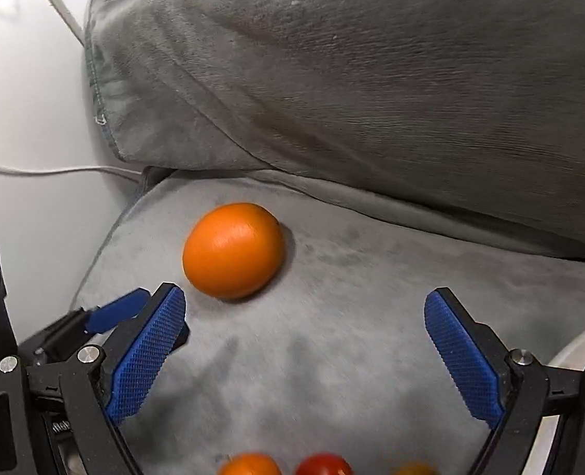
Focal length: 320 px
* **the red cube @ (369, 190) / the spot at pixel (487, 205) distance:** not in the image
* **est. distance the spot at pixel (474, 347) to the spot at pixel (142, 38):** 28.2 cm
* **depth at the spot at pixel (281, 404):** 18.7 cm
* **large orange in frame:** yes
* **camera depth of the big grey cushion @ (404, 30):** 9.4 cm
